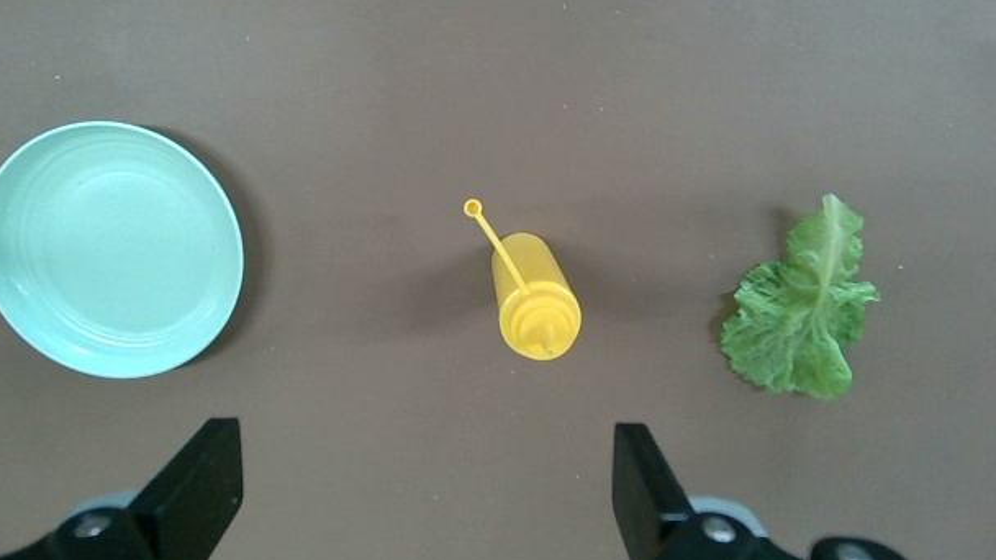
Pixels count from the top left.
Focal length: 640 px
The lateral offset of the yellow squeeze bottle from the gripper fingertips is 4.8 cm right.
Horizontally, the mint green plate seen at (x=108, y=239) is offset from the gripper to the left.
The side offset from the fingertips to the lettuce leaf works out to 26.1 cm right.
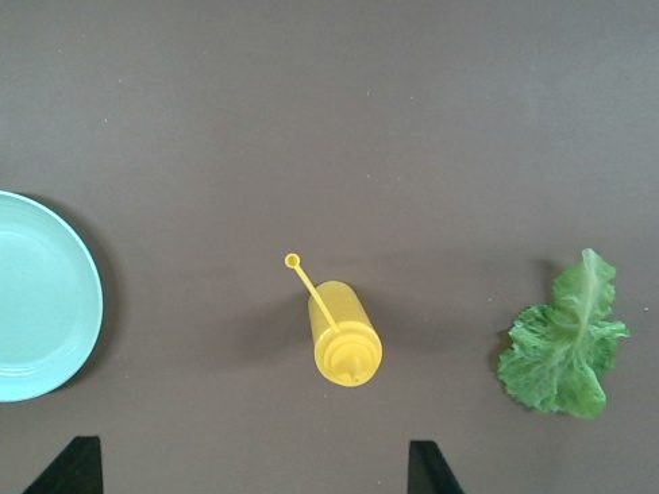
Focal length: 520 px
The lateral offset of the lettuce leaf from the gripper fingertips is 26.7 cm right.
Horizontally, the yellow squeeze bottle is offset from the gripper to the right.
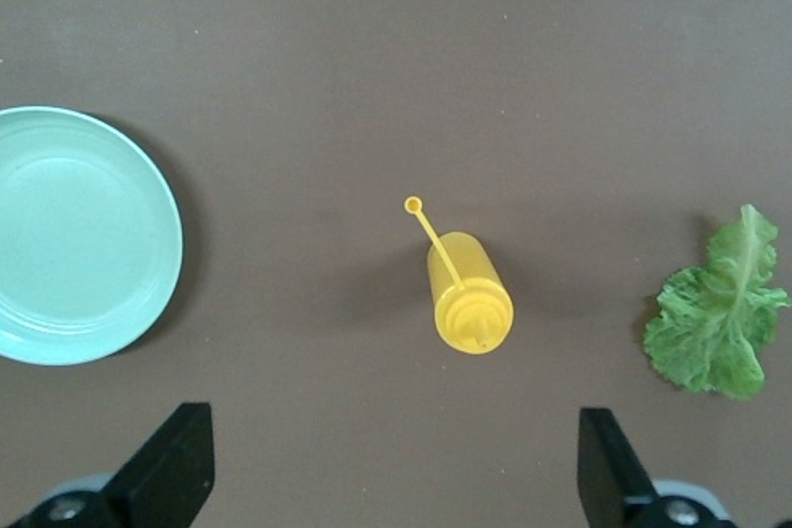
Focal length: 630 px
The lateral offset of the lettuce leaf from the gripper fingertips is 24.3 cm right.
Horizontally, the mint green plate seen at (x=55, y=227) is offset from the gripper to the left.
